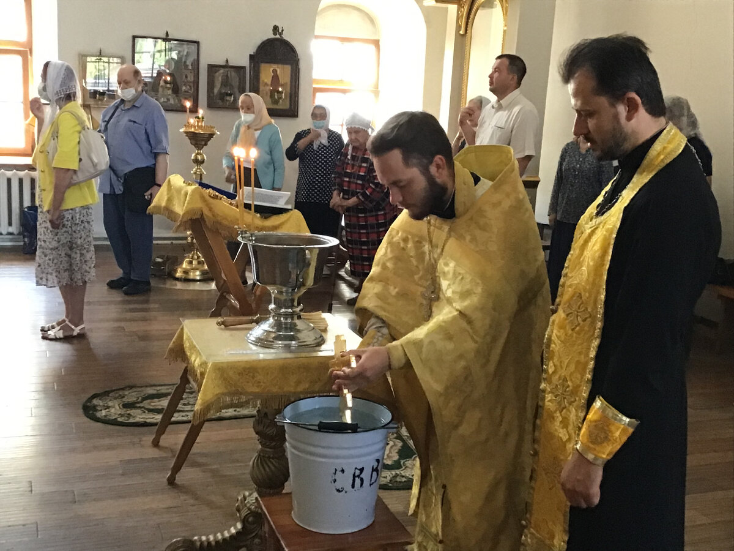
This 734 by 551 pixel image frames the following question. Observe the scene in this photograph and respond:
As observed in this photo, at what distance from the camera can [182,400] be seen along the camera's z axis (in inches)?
151

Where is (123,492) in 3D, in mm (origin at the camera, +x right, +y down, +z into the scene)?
(-900, 802, 2879)

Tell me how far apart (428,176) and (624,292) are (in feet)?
2.05

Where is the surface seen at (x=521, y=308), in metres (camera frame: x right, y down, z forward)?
(0.40, 0.08, 2.00)

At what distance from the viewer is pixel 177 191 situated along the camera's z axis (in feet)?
12.5

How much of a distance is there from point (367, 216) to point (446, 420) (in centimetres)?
364

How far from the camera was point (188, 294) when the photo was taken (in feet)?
20.4

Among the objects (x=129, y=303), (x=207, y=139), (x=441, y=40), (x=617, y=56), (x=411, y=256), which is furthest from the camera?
(x=441, y=40)

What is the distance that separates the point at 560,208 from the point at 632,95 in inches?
159

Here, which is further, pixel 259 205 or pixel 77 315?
pixel 77 315

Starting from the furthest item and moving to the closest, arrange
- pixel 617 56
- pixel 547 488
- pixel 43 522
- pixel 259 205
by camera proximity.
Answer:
pixel 259 205, pixel 43 522, pixel 547 488, pixel 617 56

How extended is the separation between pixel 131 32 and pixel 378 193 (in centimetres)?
410

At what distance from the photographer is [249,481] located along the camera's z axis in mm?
3035

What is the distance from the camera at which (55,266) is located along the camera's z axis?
4562 mm

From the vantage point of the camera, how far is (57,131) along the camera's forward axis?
14.6 ft

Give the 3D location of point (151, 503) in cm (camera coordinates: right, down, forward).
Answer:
(-78, 82, 281)

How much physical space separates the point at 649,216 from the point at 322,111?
5260mm

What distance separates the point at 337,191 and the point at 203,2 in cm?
370

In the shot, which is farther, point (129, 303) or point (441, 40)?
point (441, 40)

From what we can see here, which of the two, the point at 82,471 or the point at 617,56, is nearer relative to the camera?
the point at 617,56

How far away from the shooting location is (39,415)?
357 cm

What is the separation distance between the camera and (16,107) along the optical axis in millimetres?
8602

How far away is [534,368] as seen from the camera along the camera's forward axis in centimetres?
202
